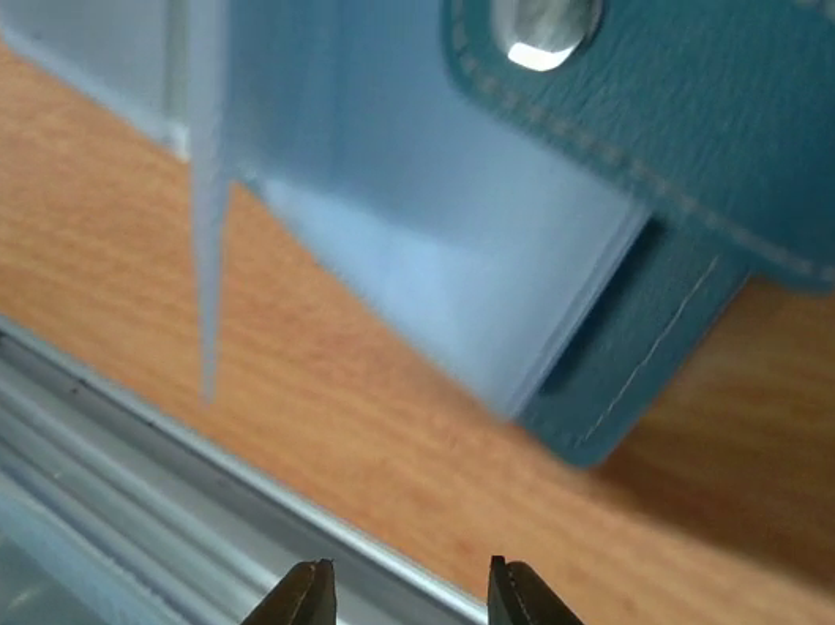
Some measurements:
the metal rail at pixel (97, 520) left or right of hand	left
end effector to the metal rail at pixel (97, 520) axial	0.14 m
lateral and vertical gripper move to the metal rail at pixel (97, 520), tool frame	0.13 m left; 0.10 m down
